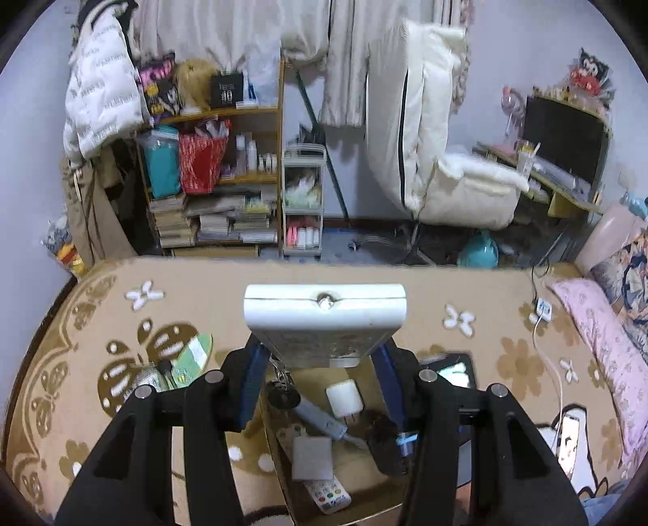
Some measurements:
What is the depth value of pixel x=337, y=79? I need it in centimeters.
92.6 centimeters.
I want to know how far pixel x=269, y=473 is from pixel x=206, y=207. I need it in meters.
1.155 meters.
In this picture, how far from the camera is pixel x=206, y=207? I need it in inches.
44.3 inches.
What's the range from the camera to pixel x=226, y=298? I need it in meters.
0.499 meters.
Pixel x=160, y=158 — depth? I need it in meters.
0.850 meters.
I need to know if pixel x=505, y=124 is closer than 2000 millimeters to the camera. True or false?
True.
